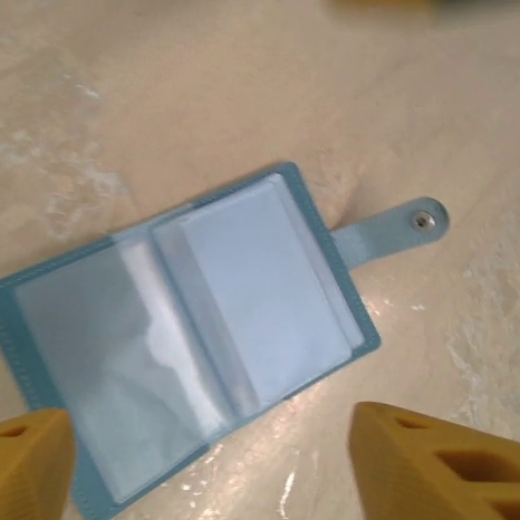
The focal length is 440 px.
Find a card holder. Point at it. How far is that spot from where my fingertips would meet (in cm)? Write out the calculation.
Where the fingertips would meet: pixel (207, 423), depth ≈ 9.4 cm
Card holder: pixel (170, 329), depth ≈ 19.2 cm
Forward = object depth - fingertip depth = 19.2 - 9.4 = 9.8 cm
Right of the fingertips ≈ -1.6 cm
Down from the fingertips ≈ -0.6 cm
Total distance = sqrt(forward^2 + right^2 + down^2) = sqrt(9.8^2 + (-1.6)^2 + (-0.6)^2) = 9.9 cm
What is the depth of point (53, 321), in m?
0.168
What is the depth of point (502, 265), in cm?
25.4
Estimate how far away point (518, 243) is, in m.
0.259
